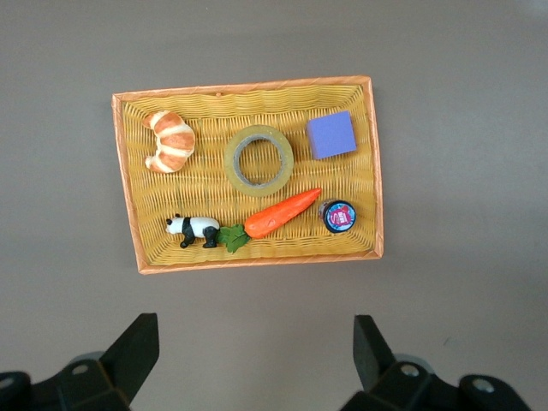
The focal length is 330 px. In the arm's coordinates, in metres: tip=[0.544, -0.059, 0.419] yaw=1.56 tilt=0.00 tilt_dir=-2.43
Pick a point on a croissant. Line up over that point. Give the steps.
Croissant: pixel (175, 137)
Where the gripper would land: (271, 226)
Gap right in the image ≈ -0.145 m
Gap up in the image ≈ 0.145 m
Image right, in the arm's axes = (cos(yaw), sin(yaw)) = (cos(1.56), sin(1.56)) = (0.011, 1.000)
Image up, in the arm's axes = (-sin(yaw), cos(yaw)) = (-1.000, 0.011)
Move = gap right × image right + gap up × image up = -0.145 × (0.011, 1.000) + 0.145 × (-1.000, 0.011) = (-0.147, -0.143) m
Goal = tip + move = (0.544, -0.059) + (-0.147, -0.143) = (0.397, -0.202) m
Length of the move = √((-0.147)² + (-0.143)²) = 0.205 m
Lined up already (within 0.02 m)? 0.205 ≥ 0.02, so no
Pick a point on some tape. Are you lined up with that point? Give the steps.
Tape: pixel (253, 133)
Where the gripper would land: (271, 226)
Gap right in the image ≈ -0.024 m
Gap up in the image ≈ 0.150 m
Image right, in the arm's axes = (cos(yaw), sin(yaw)) = (cos(1.56), sin(1.56)) = (0.011, 1.000)
Image up, in the arm's axes = (-sin(yaw), cos(yaw)) = (-1.000, 0.011)
Move = gap right × image right + gap up × image up = -0.024 × (0.011, 1.000) + 0.150 × (-1.000, 0.011) = (-0.150, -0.022) m
Goal = tip + move = (0.544, -0.059) + (-0.150, -0.022) = (0.394, -0.081) m
Length of the move = √((-0.150)² + (-0.022)²) = 0.152 m
Lined up (within 0.02 m)? 0.152 ≥ 0.02, so no
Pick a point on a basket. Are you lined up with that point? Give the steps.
Basket: pixel (217, 111)
Where the gripper would land: (271, 226)
Gap right in the image ≈ -0.084 m
Gap up in the image ≈ 0.190 m
Image right, in the arm's axes = (cos(yaw), sin(yaw)) = (cos(1.56), sin(1.56)) = (0.011, 1.000)
Image up, in the arm's axes = (-sin(yaw), cos(yaw)) = (-1.000, 0.011)
Move = gap right × image right + gap up × image up = -0.084 × (0.011, 1.000) + 0.190 × (-1.000, 0.011) = (-0.191, -0.082) m
Goal = tip + move = (0.544, -0.059) + (-0.191, -0.082) = (0.353, -0.141) m
Length of the move = √((-0.191)² + (-0.082)²) = 0.208 m
Lined up (within 0.02 m)? 0.208 ≥ 0.02, so no
